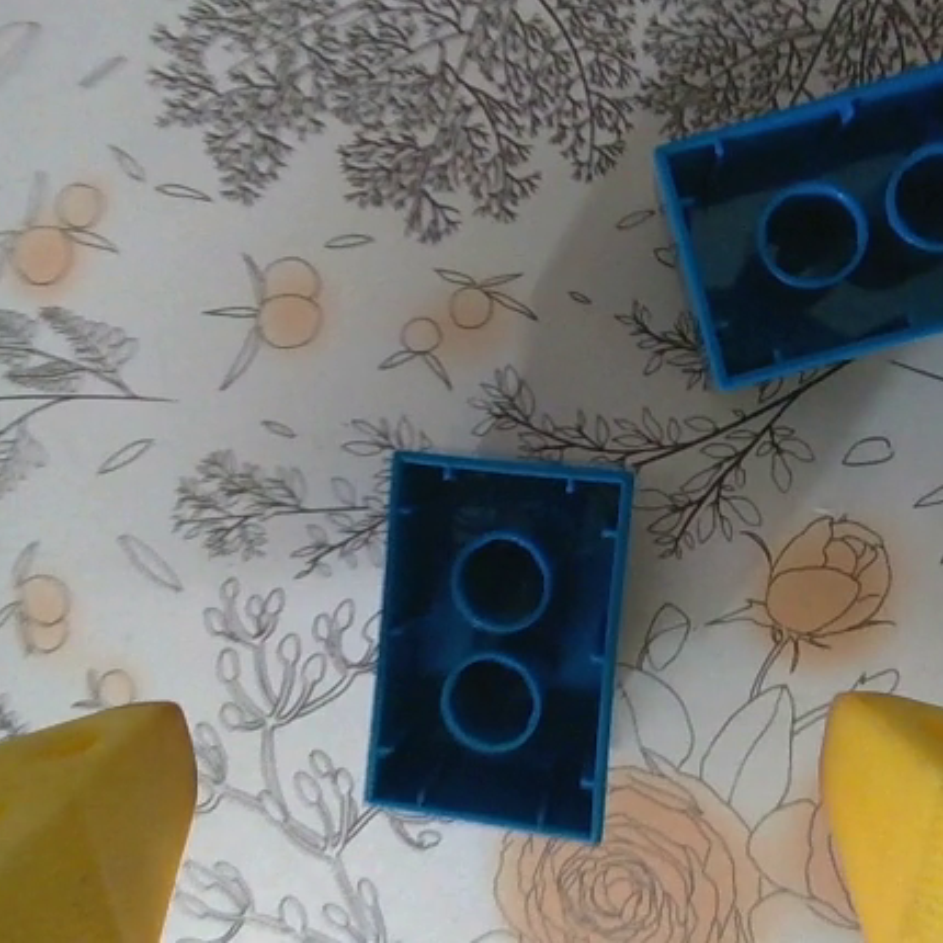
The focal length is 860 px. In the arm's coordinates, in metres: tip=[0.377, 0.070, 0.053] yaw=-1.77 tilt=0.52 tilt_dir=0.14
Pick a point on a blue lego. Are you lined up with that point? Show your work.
Blue lego: pixel (922, 202)
Spot straight below the gripper: (536, 691)
Offset right in the picture ≈ 0.051 m
Offset up in the picture ≈ 0.063 m
Picture right, in the arm's axes = (cos(yaw), sin(yaw)) = (cos(-1.77), sin(-1.77)) = (-0.198, -0.980)
Picture up, in the arm's axes = (-sin(yaw), cos(yaw)) = (0.980, -0.198)
Move = offset right × picture right + offset up × picture up = 0.051 × (-0.198, -0.980) + 0.063 × (0.980, -0.198) = (0.052, -0.062) m
Goal = tip + move = (0.377, 0.070) + (0.052, -0.062) = (0.429, 0.008) m
Distance to move = √(0.052² + (-0.062)²) = 0.081 m
Lined up (within 0.02 m)? 0.081 ≥ 0.02, so no
